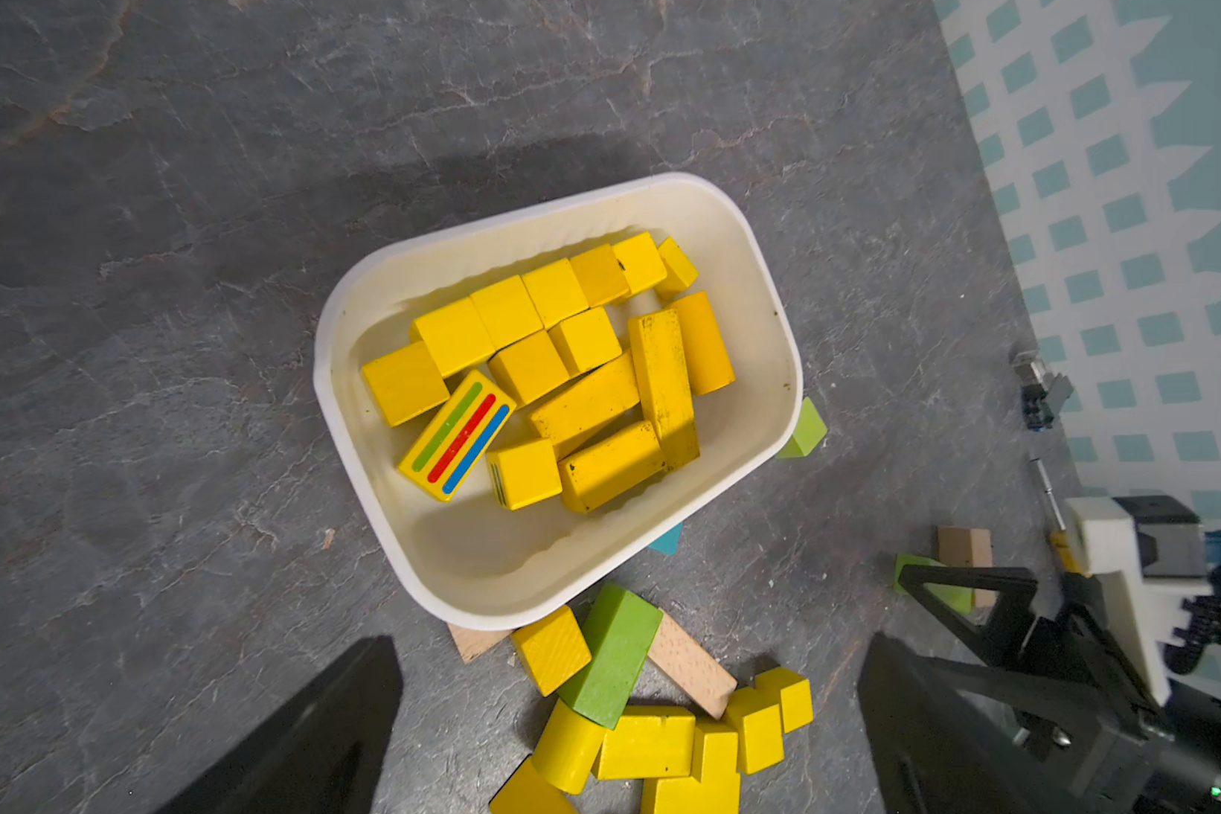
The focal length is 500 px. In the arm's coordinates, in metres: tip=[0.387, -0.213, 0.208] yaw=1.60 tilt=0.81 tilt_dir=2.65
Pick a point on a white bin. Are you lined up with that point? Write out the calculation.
White bin: pixel (492, 565)
Spot straight below the gripper: (461, 563)
Offset right in the image ≈ 0.016 m
Offset up in the image ≈ -0.002 m
Image right, in the arm's axes = (cos(yaw), sin(yaw)) = (cos(1.60), sin(1.60)) = (-0.029, 1.000)
Image up, in the arm's axes = (-sin(yaw), cos(yaw)) = (-1.000, -0.029)
Move = offset right × image right + offset up × image up = 0.016 × (-0.029, 1.000) + (-0.002) × (-1.000, -0.029) = (0.002, 0.016) m
New position = tip + move = (0.387, -0.213) + (0.002, 0.016) = (0.389, -0.197) m
Distance to move = √(0.002² + 0.016²) = 0.016 m
Lined up (within 0.02 m)? 0.016 < 0.02, so yes
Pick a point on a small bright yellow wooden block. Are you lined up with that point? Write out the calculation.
Small bright yellow wooden block: pixel (452, 332)
Spot straight below the gripper: (461, 563)
Offset right in the image ≈ -0.015 m
Offset up in the image ≈ 0.105 m
Image right, in the arm's axes = (cos(yaw), sin(yaw)) = (cos(1.60), sin(1.60)) = (-0.029, 1.000)
Image up, in the arm's axes = (-sin(yaw), cos(yaw)) = (-1.000, -0.029)
Move = offset right × image right + offset up × image up = -0.015 × (-0.029, 1.000) + 0.105 × (-1.000, -0.029) = (-0.105, -0.018) m
New position = tip + move = (0.387, -0.213) + (-0.105, -0.018) = (0.282, -0.231) m
Distance to move = √((-0.105)² + (-0.018)²) = 0.107 m
Lined up (within 0.02 m)? 0.107 ≥ 0.02, so no
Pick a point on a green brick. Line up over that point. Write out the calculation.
Green brick: pixel (621, 624)
Spot straight below the gripper: (461, 563)
Offset right in the image ≈ 0.082 m
Offset up in the image ≈ -0.032 m
Image right, in the arm's axes = (cos(yaw), sin(yaw)) = (cos(1.60), sin(1.60)) = (-0.029, 1.000)
Image up, in the arm's axes = (-sin(yaw), cos(yaw)) = (-1.000, -0.029)
Move = offset right × image right + offset up × image up = 0.082 × (-0.029, 1.000) + (-0.032) × (-1.000, -0.029) = (0.030, 0.083) m
New position = tip + move = (0.387, -0.213) + (0.030, 0.083) = (0.417, -0.130) m
Distance to move = √(0.030² + 0.083²) = 0.088 m
Lined up already (within 0.02 m)? 0.088 ≥ 0.02, so no
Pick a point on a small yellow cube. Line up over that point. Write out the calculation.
Small yellow cube: pixel (403, 376)
Spot straight below the gripper: (461, 563)
Offset right in the image ≈ -0.036 m
Offset up in the image ≈ 0.083 m
Image right, in the arm's axes = (cos(yaw), sin(yaw)) = (cos(1.60), sin(1.60)) = (-0.029, 1.000)
Image up, in the arm's axes = (-sin(yaw), cos(yaw)) = (-1.000, -0.029)
Move = offset right × image right + offset up × image up = -0.036 × (-0.029, 1.000) + 0.083 × (-1.000, -0.029) = (-0.082, -0.038) m
New position = tip + move = (0.387, -0.213) + (-0.082, -0.038) = (0.305, -0.251) m
Distance to move = √((-0.082)² + (-0.038)²) = 0.090 m
Lined up already (within 0.02 m)? 0.090 ≥ 0.02, so no
